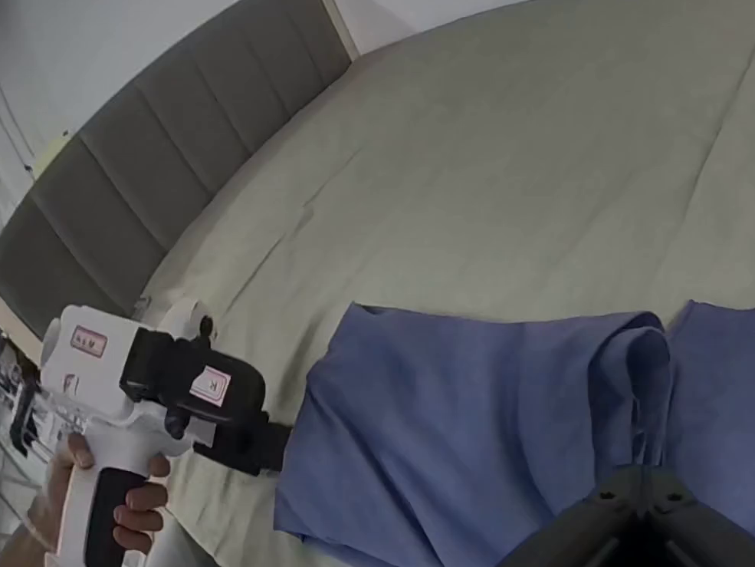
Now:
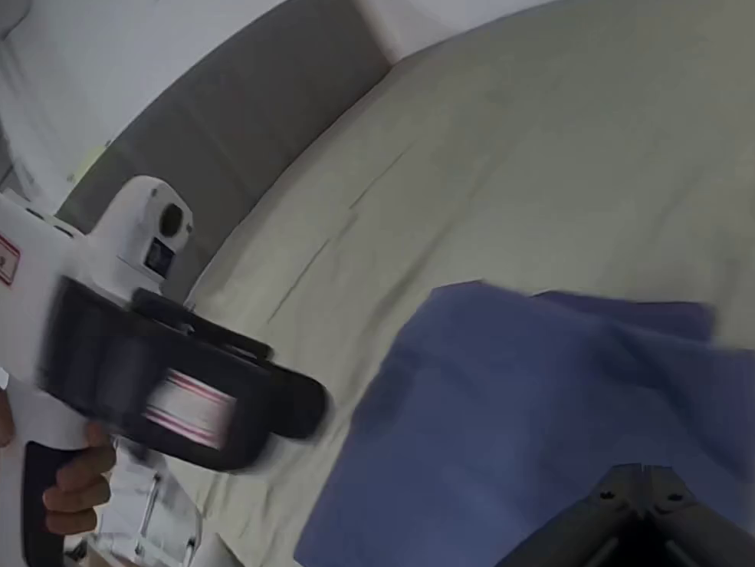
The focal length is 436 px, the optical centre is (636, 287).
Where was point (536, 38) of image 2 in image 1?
[489, 42]
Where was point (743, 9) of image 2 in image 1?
[689, 19]
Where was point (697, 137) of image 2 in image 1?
[629, 143]
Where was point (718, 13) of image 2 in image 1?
[665, 22]
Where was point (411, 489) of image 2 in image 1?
[355, 466]
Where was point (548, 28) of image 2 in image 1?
[502, 31]
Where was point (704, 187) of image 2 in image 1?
[631, 190]
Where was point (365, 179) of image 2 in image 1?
[318, 177]
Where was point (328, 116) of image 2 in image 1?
[285, 112]
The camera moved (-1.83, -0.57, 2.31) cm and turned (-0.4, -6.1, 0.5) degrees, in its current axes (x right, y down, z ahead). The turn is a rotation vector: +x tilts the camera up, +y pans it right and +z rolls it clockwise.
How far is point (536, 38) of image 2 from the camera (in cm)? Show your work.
Same point in image 1: (489, 42)
Lens distortion: too large to triangulate
Depth ≈ 70.5 cm
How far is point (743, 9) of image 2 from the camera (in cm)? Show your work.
Same point in image 1: (689, 19)
Lens distortion: too large to triangulate
Depth ≈ 55.7 cm
